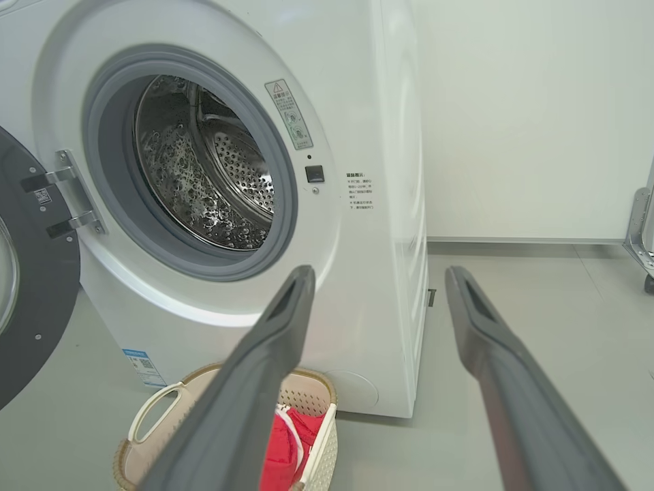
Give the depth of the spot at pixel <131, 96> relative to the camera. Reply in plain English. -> Estimated at 53.0 cm.
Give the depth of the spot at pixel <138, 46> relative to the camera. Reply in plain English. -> Estimated at 43.4 cm.
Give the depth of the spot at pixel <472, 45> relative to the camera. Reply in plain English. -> Estimated at 77.9 cm.
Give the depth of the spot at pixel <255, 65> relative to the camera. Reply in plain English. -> Estimated at 39.9 cm.
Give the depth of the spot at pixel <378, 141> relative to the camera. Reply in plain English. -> Estimated at 38.0 cm.
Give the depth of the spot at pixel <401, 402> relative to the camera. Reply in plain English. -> Estimated at 55.7 cm.
